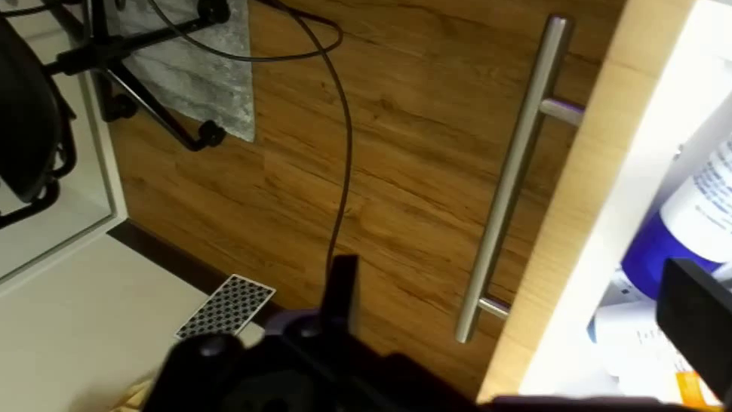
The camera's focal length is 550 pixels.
(1) i need the depth for the spot at pixel (x=127, y=252)
[centimeters] No need to be exact.
Solution: 198
(2) For the spot at pixel (x=169, y=84) and the spot at pixel (x=353, y=29), whose distance to the camera is larger?
Solution: spot at pixel (x=169, y=84)
(3) Which is the far one, the spot at pixel (x=29, y=207) or the spot at pixel (x=57, y=395)?
Solution: spot at pixel (x=57, y=395)
